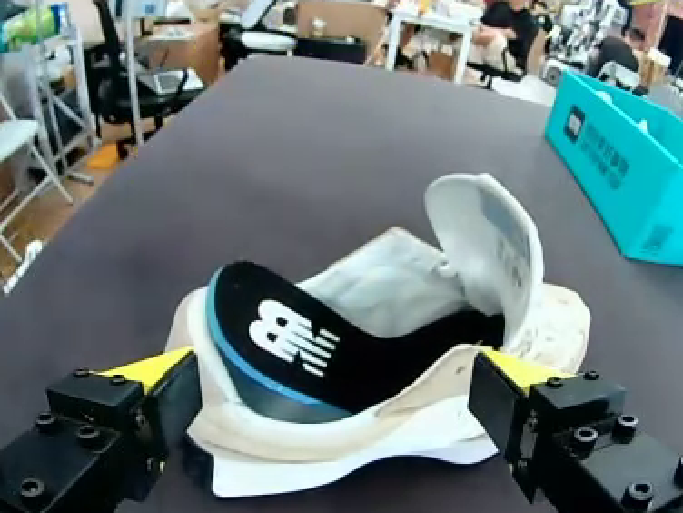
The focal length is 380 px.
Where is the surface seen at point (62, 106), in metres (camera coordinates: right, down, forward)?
(-1.451, -0.733, 1.481)

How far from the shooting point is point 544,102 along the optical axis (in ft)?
10.853

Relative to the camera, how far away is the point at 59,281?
0.274m

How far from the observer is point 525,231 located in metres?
0.128

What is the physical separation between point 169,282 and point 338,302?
166 mm

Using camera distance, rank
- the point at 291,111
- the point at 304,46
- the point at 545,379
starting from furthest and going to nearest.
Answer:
the point at 304,46 → the point at 291,111 → the point at 545,379

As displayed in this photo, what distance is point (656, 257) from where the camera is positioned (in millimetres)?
382

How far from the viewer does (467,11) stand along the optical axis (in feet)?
7.434

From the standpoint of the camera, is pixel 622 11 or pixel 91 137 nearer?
pixel 91 137

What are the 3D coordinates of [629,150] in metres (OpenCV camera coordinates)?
(0.380, -0.128, 0.385)

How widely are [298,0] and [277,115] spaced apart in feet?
7.318

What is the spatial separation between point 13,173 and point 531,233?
2.181 m

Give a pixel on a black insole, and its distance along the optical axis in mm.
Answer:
(275,346), 155 mm

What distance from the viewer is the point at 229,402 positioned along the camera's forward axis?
0.457 feet

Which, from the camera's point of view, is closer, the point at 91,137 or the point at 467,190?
the point at 467,190

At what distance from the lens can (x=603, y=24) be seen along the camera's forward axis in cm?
305.9

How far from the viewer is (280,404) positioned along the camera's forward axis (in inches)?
5.72

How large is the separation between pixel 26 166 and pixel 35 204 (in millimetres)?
218
